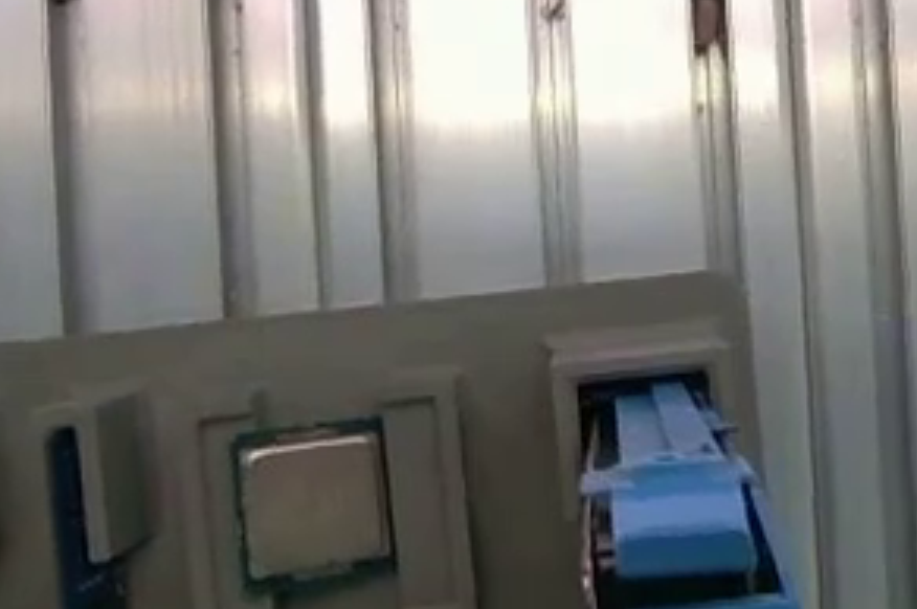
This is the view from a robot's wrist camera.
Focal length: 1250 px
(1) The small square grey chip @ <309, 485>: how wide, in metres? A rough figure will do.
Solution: 0.03m
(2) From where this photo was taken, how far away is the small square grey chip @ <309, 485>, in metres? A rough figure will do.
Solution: 0.29m
